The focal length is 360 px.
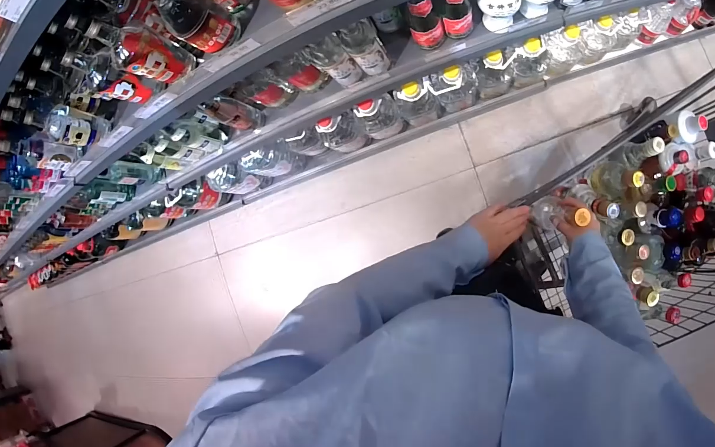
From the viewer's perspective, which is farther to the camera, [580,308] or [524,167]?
[524,167]

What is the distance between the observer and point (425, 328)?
0.246 metres

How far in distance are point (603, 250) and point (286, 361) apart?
1.599 feet

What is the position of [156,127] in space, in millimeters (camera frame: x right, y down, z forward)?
(-420, -182, 649)

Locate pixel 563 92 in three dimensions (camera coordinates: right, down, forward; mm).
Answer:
(757, -468, 1117)

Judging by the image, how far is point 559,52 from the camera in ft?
2.753

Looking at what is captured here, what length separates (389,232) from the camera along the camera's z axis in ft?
4.381

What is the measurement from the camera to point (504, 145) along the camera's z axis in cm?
117.9

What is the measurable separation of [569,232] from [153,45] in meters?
0.746

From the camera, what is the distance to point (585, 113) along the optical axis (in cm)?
107.4

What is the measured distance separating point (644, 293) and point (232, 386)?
650 mm

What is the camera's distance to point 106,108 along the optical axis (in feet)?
2.036

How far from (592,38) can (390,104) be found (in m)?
0.670

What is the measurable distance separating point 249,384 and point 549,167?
47.43 inches

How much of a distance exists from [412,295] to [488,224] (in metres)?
0.206

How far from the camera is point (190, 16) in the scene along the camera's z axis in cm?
43.3

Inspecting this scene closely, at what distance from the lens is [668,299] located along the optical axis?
53.0cm

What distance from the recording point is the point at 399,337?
238 millimetres

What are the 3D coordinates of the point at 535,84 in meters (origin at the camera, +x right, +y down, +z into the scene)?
(0.560, -0.429, 0.985)
